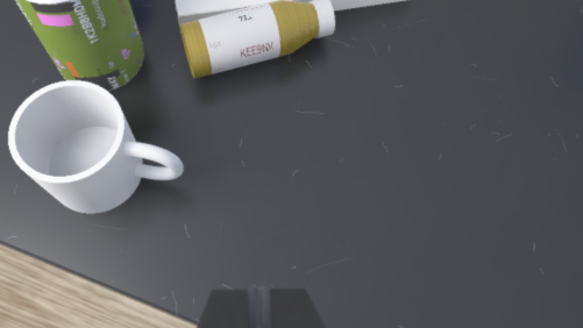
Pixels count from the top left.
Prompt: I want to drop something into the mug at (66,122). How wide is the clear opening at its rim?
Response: 69 mm.

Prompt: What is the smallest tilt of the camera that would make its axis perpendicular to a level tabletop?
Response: 25 deg.

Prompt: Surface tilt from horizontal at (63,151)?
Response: 1 deg.

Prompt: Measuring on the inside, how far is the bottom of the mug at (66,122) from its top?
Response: 56 mm.

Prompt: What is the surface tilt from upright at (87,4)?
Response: 0 deg.

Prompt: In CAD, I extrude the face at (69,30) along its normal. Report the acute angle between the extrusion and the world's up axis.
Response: 90 deg.

